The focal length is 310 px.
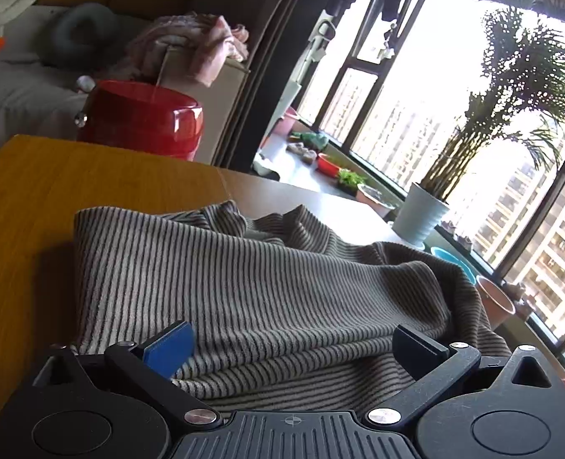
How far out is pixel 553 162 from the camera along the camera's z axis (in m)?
1.368

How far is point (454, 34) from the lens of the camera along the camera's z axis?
6.741 feet

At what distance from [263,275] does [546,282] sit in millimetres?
2076

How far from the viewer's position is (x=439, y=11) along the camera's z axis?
84.84 inches

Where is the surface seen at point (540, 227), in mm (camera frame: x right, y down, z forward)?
(1615, -46, 1472)

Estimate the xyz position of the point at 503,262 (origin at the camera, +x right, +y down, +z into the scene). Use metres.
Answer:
(1.442, 0.192, 1.661)

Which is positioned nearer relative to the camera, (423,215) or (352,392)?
(352,392)

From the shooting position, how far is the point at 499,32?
4.767ft

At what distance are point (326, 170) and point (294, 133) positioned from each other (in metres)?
1.068

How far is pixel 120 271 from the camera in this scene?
15.2cm

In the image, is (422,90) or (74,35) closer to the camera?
(74,35)

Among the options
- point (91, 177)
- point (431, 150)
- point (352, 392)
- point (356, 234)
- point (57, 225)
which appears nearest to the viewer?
point (352, 392)

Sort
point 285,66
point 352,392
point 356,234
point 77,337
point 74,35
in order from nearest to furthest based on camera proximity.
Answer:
point 77,337, point 352,392, point 356,234, point 74,35, point 285,66

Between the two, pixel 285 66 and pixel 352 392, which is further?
pixel 285 66

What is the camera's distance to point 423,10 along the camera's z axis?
2.301m

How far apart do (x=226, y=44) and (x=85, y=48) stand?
2.314 feet

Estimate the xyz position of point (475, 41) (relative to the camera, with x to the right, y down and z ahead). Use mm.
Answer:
(1589, -1626, 1895)

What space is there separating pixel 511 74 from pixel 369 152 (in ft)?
5.299

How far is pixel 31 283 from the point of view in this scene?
0.135m

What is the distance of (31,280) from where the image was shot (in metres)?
0.136

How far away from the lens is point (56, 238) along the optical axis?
0.564 feet

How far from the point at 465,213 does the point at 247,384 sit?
2.246 m

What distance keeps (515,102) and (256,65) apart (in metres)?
1.630
